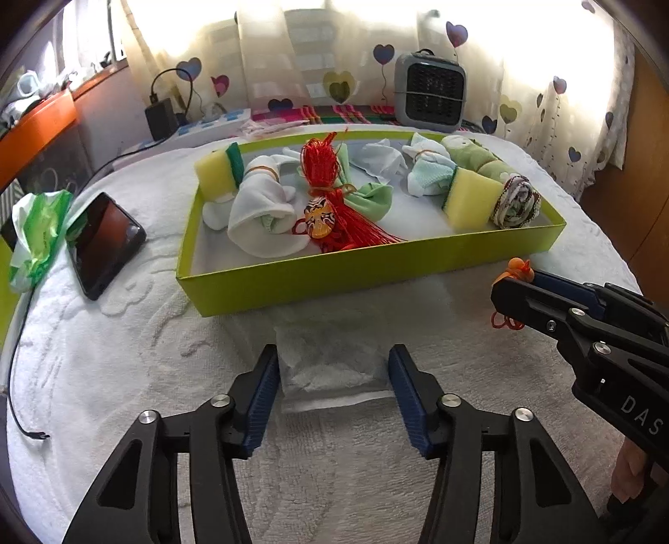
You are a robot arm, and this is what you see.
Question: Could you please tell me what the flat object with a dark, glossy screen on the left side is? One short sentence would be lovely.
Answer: It is a smartphone.

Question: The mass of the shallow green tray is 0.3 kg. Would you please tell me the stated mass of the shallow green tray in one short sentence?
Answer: The stated mass of the green tray is 0.3 kg.

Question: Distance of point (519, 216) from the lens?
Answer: 6.6 inches

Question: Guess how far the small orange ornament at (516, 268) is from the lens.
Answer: 4.4 inches

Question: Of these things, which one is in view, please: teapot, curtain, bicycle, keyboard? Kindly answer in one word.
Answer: Curtain

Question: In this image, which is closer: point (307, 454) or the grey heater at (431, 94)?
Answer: Point (307, 454)

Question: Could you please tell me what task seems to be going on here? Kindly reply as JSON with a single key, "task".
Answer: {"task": "handling small items on a towel-covered surface with a gripper"}

